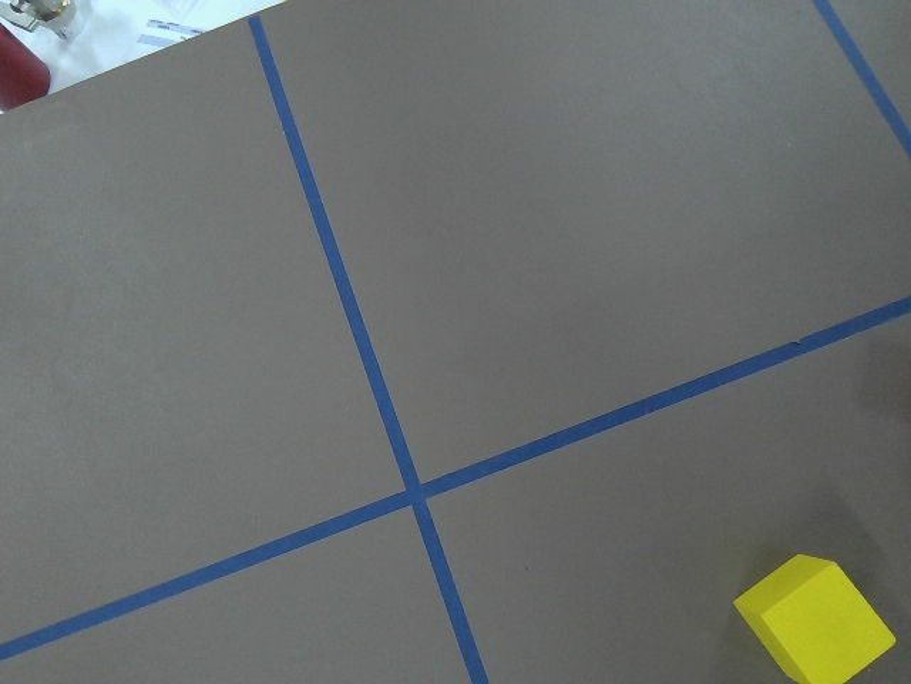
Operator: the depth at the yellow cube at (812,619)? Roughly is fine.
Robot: 350 mm.
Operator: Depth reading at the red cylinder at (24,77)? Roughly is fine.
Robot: 625 mm.
